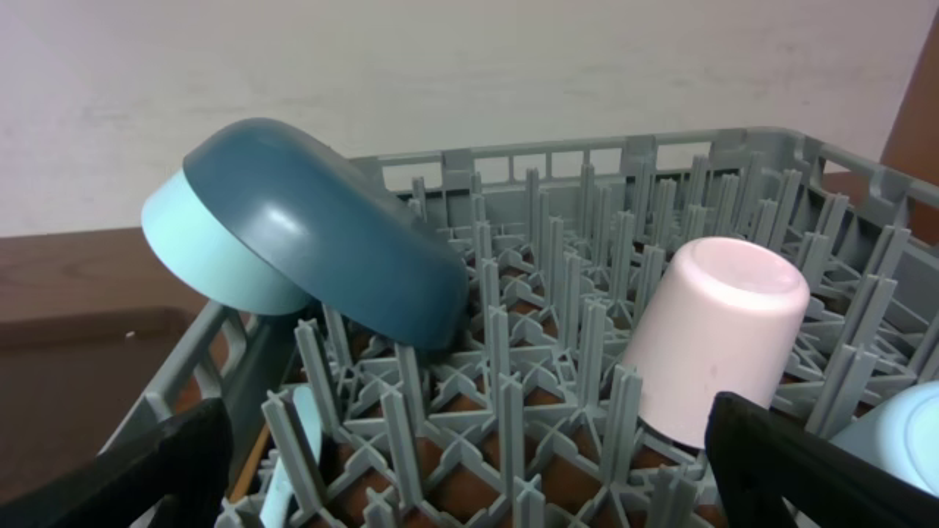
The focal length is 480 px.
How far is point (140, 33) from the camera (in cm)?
51.4
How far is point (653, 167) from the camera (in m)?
0.500
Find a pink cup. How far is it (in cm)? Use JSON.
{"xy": [715, 335], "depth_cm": 20.6}
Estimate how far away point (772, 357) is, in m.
0.206
